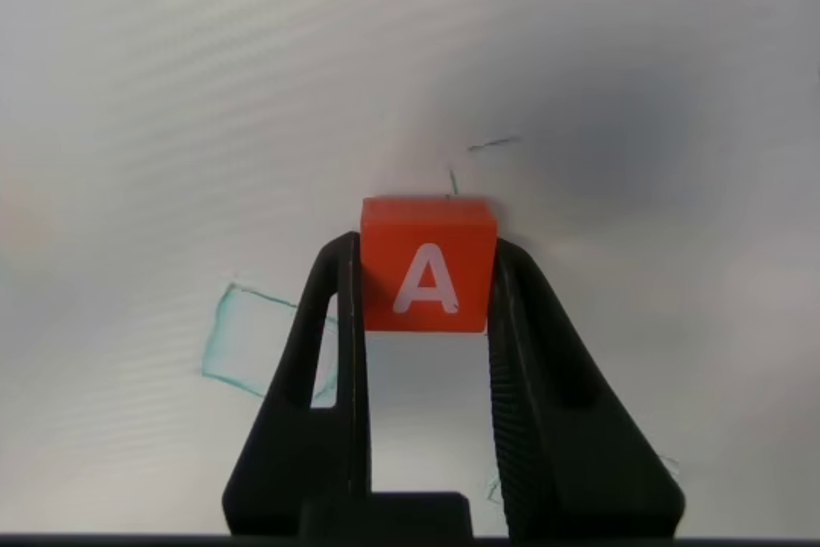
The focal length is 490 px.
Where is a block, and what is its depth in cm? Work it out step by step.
Pixel: (428, 236)
Edge pixels: (361, 262), (492, 264)
Size in pixels = sqrt((492 - 361)^2 + (264 - 262)^2) = 131 px
Real size ≈ 3.0 cm
Depth = focal length * real size / size in pixels = 490 * 3.0 / 131 = 11.2 cm
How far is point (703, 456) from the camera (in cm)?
16.0
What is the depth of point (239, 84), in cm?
11.5
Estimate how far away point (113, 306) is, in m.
0.151
